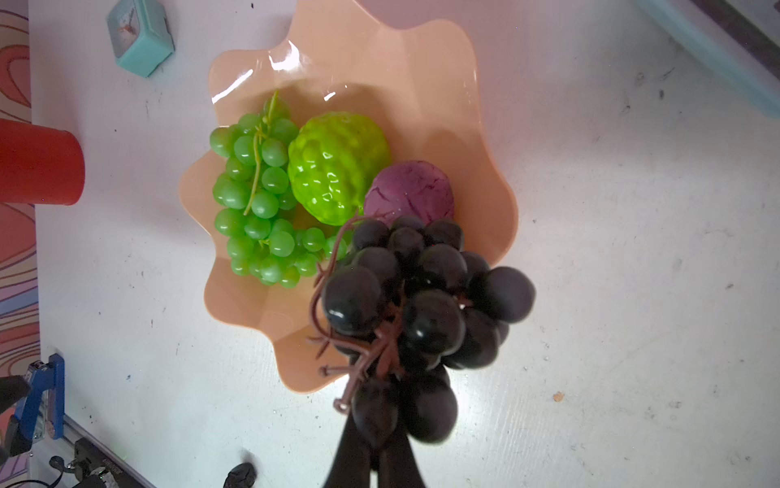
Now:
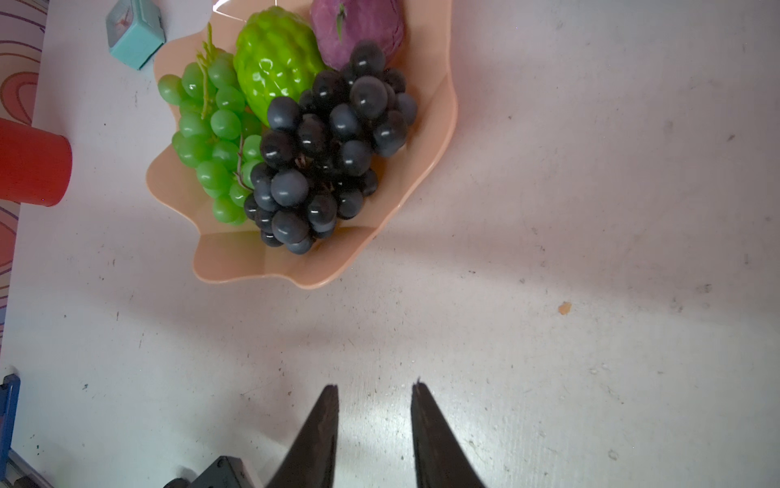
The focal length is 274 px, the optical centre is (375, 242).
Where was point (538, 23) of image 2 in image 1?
[574, 131]
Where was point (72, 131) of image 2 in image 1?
[80, 130]
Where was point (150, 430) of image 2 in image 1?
[193, 422]
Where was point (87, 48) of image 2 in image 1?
[83, 35]
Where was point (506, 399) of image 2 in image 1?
[500, 455]
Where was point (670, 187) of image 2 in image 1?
[666, 317]
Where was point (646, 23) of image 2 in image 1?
[679, 158]
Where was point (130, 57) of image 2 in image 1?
[138, 66]
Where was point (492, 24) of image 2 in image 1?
[528, 120]
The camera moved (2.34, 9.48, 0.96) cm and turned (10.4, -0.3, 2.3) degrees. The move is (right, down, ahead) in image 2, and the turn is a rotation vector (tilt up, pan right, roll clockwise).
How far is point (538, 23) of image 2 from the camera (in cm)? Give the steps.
In image 1: (574, 131)
Lens distortion: small, but non-square pixels can throw off triangulation
Depth by eye ≈ 18.0 cm
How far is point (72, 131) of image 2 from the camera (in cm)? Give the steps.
In image 1: (80, 130)
Lens distortion: small
Without the rotation = (80, 130) rotated by (-10.4, 0.3, -2.3) degrees = (95, 196)
Parallax in y = 196 − 131 = 65 px
Pixels from centre = 196 − 242 = -46 px
Depth = (focal length × move down − pixels from centre × move ahead) ÷ parallax = (274 × 9.48 − (-46) × 0.96) ÷ 65 = (2597.52 − (-44.16)) ÷ 65 = 2641.68 ÷ 65 = 40.6 cm
